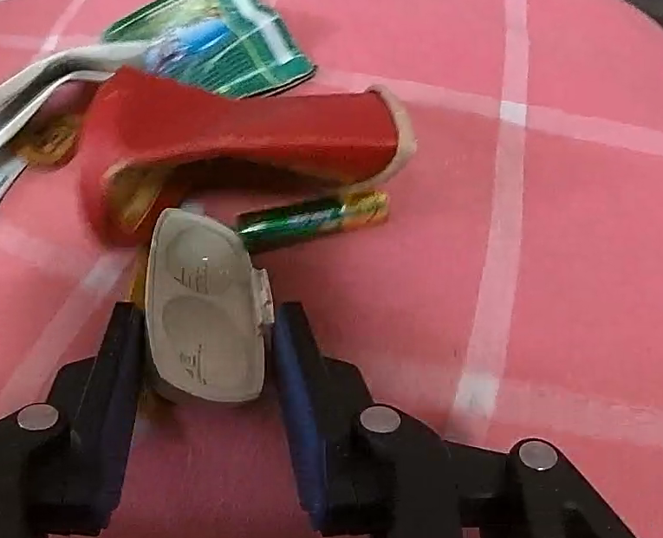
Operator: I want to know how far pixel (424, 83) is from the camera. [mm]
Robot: 178 millimetres
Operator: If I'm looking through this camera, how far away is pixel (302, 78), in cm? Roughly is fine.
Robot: 18 centimetres
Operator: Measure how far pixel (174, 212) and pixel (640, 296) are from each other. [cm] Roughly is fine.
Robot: 13 centimetres
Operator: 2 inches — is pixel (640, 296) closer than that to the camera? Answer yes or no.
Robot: no
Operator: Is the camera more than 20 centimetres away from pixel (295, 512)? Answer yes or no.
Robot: no
